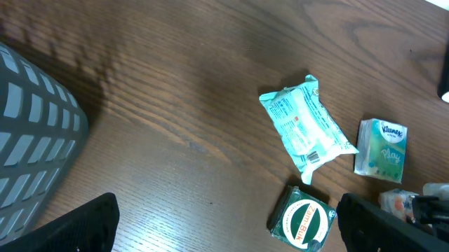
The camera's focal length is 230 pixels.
(1) If I pad the canvas so the Kleenex pack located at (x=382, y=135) ends up centred, which side needs no padding, left or right?
Solution: Left.
(2) If a line-scan sensor read this frame column by column starting from the right edge, which would it capture first, the printed barcode or the Kleenex pack?
Solution: The Kleenex pack.
(3) If you push the pale green wipes packet located at (x=316, y=142) sideways from its left side, as seen from the camera, does it move toward the gripper or away from the gripper?
Solution: Away from the gripper.
